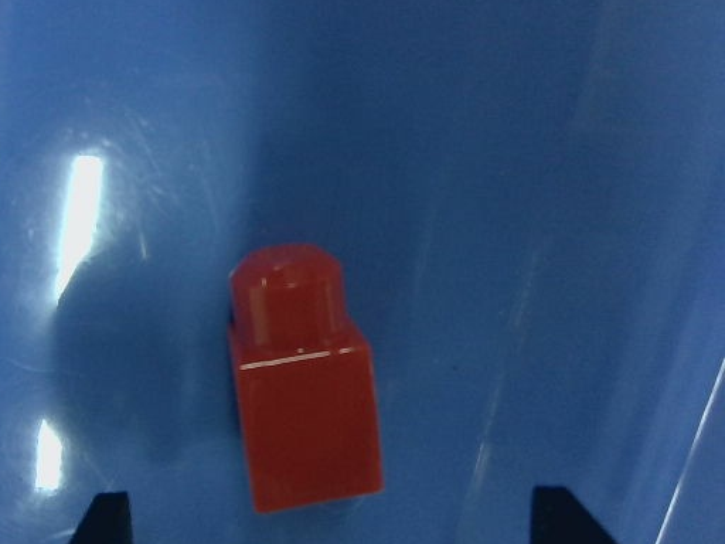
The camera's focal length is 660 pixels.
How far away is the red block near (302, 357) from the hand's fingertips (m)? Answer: 0.042 meters
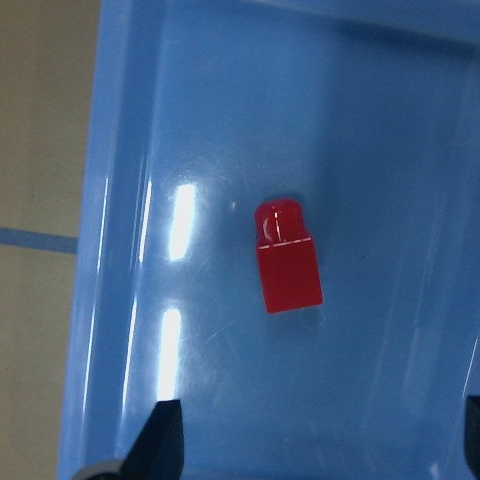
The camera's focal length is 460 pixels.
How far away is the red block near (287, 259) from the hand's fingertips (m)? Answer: 0.103 meters
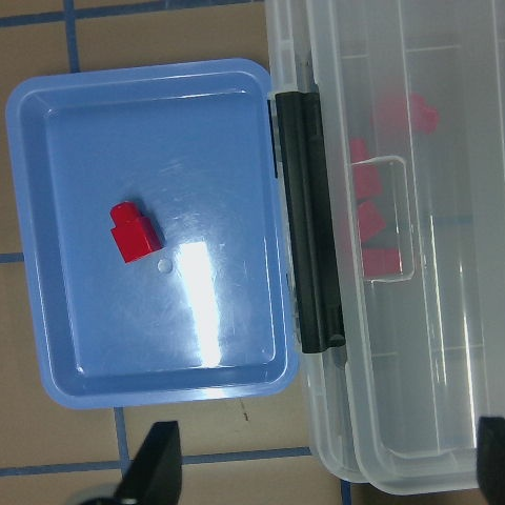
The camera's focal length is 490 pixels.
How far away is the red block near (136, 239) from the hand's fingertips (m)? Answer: 0.367 meters
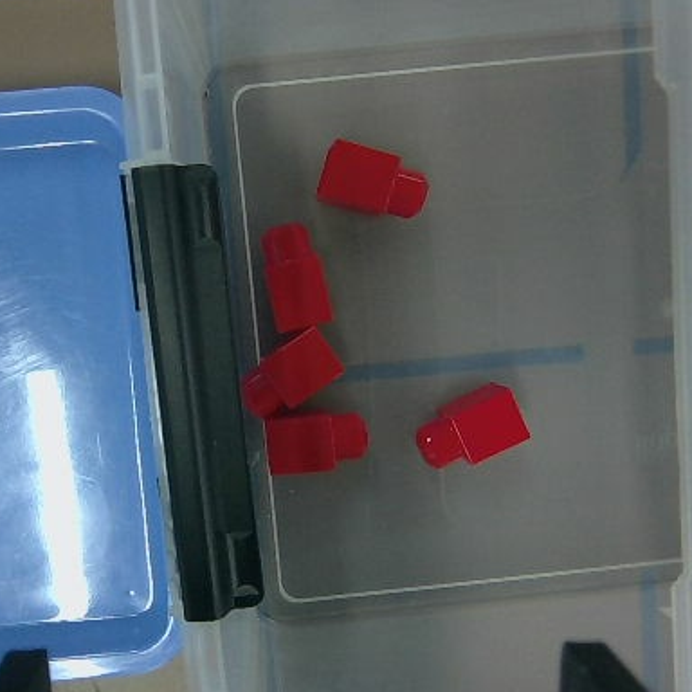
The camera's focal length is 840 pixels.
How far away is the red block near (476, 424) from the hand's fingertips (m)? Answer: 0.332 meters
